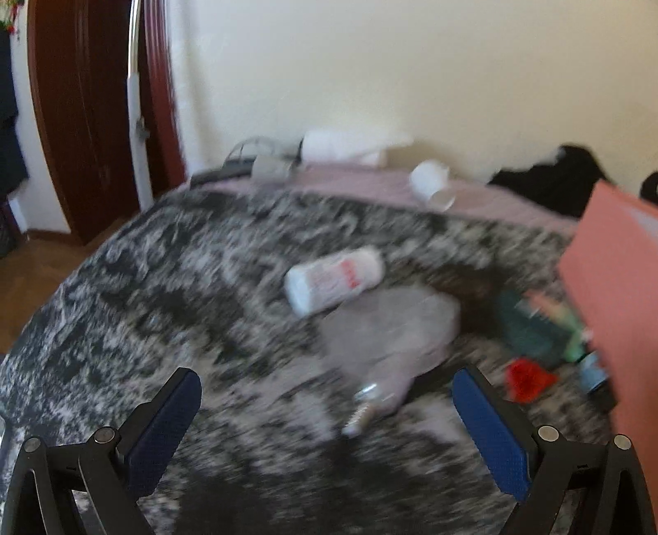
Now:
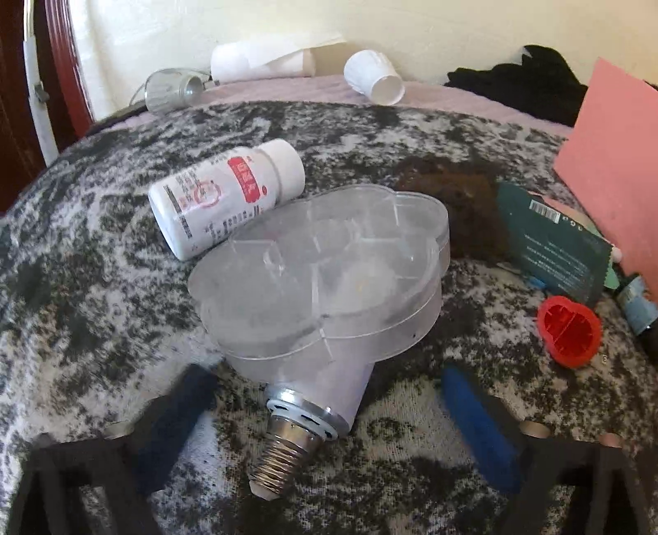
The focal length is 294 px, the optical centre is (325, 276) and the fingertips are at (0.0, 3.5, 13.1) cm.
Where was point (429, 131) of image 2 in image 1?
[465, 240]
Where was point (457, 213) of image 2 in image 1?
[470, 307]
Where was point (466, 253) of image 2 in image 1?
[473, 331]
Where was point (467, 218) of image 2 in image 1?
[475, 311]
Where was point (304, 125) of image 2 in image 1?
[379, 227]
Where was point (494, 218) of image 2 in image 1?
[492, 312]
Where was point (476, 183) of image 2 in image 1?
[487, 287]
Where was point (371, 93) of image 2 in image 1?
[429, 199]
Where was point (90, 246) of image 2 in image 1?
[229, 293]
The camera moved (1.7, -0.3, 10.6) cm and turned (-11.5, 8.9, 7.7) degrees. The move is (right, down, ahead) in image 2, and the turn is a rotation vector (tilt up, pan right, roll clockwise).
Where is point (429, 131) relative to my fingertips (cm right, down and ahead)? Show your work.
In image 1: (465, 240)
Lens distortion: too large to triangulate
Depth by eye ≈ 22.2 cm
Right of the camera ≈ 9.1 cm
Down from the camera ≈ -12.6 cm
Offset = (right, down, depth) - fingertips = (9.1, -12.6, 22.2) - (0.0, 3.5, 13.1) = (9.1, -16.1, 9.1) cm
Is that point where the fingertips would close? no
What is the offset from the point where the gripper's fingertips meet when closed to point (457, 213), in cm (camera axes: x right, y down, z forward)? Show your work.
In image 1: (470, 307)
Lens distortion: too large to triangulate
Depth by eye ≈ 14.0 cm
Right of the camera ≈ 6.9 cm
Down from the camera ≈ -3.3 cm
Offset = (right, down, depth) - fingertips = (6.9, -3.3, 14.0) - (0.0, 3.5, 13.1) = (6.9, -6.8, 0.9) cm
Is that point where the fingertips would close? no
